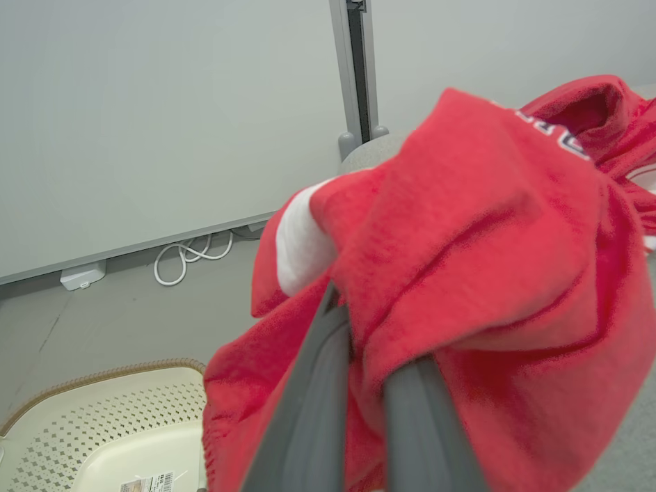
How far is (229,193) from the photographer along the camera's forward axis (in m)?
0.81

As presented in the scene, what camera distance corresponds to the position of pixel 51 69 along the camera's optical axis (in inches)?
24.02

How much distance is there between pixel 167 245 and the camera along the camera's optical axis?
0.96 metres

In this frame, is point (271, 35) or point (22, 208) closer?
point (271, 35)

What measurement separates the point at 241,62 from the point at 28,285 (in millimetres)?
814

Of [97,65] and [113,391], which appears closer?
[113,391]

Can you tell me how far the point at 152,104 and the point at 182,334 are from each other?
0.45 metres

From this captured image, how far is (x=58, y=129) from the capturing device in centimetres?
67.2

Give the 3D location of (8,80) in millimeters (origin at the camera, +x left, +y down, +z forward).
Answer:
(547, -284, 610)

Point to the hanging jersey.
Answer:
(483, 240)

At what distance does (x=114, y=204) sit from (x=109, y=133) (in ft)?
0.53

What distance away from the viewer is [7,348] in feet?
2.57

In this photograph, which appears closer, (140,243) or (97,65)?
(97,65)

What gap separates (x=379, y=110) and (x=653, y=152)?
23.49 inches

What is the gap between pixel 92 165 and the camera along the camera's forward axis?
72.5cm

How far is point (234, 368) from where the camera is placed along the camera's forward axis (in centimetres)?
12.6

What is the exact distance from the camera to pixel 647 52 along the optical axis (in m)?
0.72

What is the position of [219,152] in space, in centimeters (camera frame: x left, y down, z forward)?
(23.0, -20.0, 74.9)
